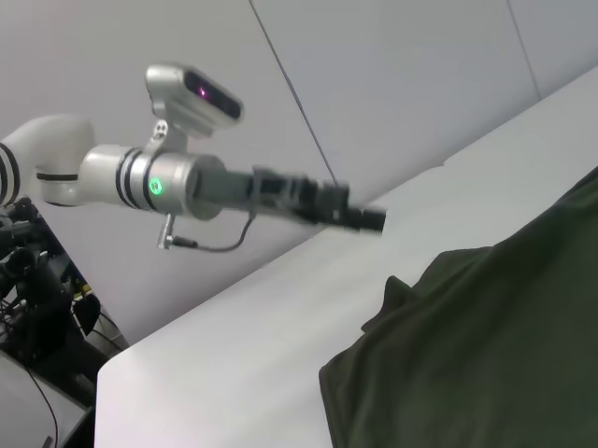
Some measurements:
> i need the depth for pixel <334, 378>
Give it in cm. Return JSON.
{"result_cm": 48.6}
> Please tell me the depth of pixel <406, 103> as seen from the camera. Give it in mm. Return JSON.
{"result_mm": 896}
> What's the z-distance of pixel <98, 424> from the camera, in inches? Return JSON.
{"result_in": 24.9}
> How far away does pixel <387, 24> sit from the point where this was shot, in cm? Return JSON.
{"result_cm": 85.6}
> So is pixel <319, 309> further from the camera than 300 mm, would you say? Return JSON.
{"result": true}
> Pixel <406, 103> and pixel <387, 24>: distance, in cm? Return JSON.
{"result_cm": 12.2}
